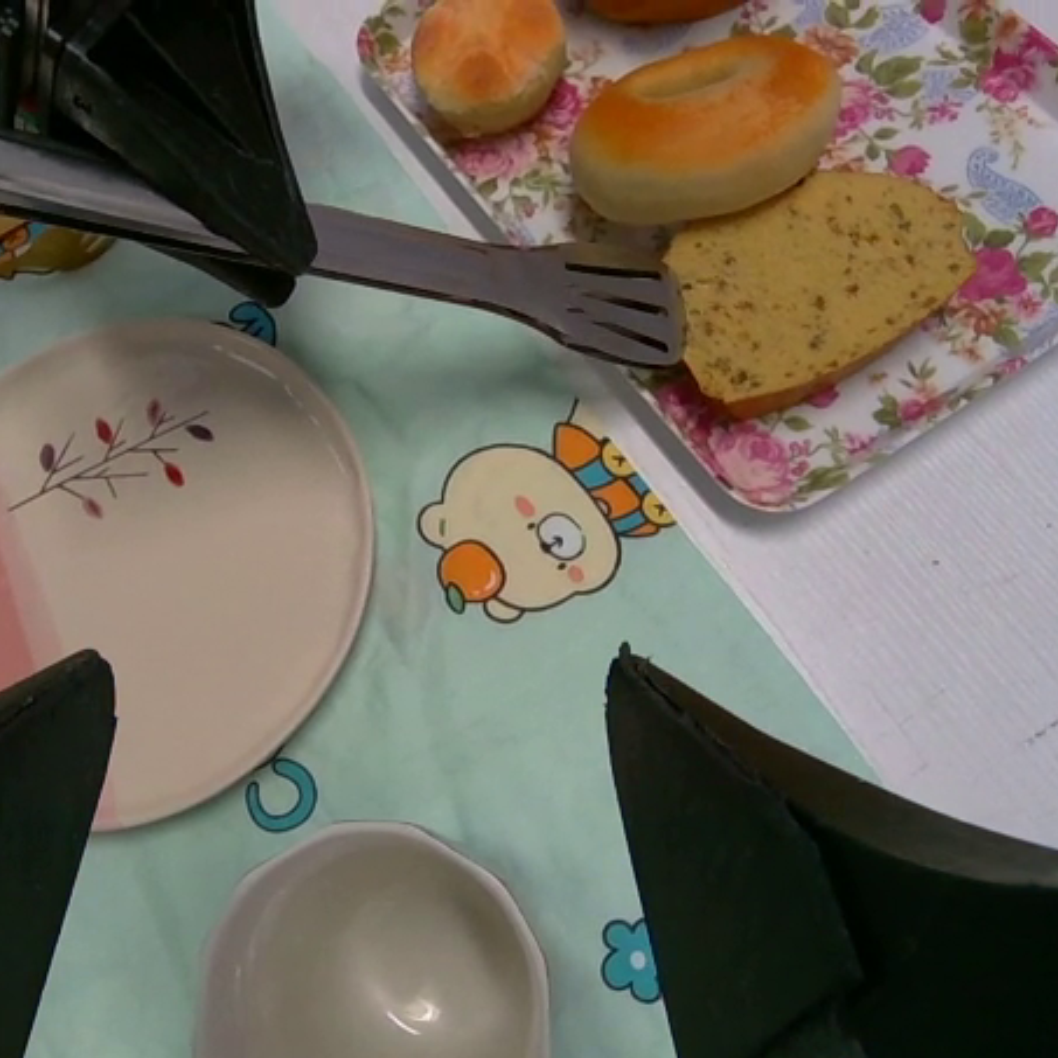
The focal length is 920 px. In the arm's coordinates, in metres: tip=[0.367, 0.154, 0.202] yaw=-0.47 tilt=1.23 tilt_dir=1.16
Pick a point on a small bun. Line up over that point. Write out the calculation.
Small bun: pixel (486, 57)
Going straight down, the gripper lands at: (456, 793)
Error right in the picture ≈ 0.020 m
Error up in the picture ≈ 0.289 m
Picture right, in the arm's axes = (cos(yaw), sin(yaw)) = (cos(-0.47), sin(-0.47)) = (0.892, -0.453)
Picture up, in the arm's axes = (-sin(yaw), cos(yaw)) = (0.453, 0.892)
Move = error right × picture right + error up × picture up = 0.020 × (0.892, -0.453) + 0.289 × (0.453, 0.892) = (0.149, 0.249) m
Target = tip + move = (0.367, 0.154) + (0.149, 0.249) = (0.516, 0.403) m
Distance to move = √(0.149² + 0.249²) = 0.290 m
Lined up before the move (within 0.02 m)? 0.290 ≥ 0.02, so no
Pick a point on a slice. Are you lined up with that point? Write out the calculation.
Slice: pixel (809, 281)
Going straight down, the gripper lands at: (456, 793)
Error right in the picture ≈ 0.133 m
Error up in the picture ≈ 0.177 m
Picture right, in the arm's axes = (cos(yaw), sin(yaw)) = (cos(-0.47), sin(-0.47)) = (0.892, -0.453)
Picture up, in the arm's axes = (-sin(yaw), cos(yaw)) = (0.453, 0.892)
Move = error right × picture right + error up × picture up = 0.133 × (0.892, -0.453) + 0.177 × (0.453, 0.892) = (0.199, 0.098) m
Target = tip + move = (0.367, 0.154) + (0.199, 0.098) = (0.566, 0.252) m
Distance to move = √(0.199² + 0.098²) = 0.222 m
Lined up (within 0.02 m)? 0.222 ≥ 0.02, so no
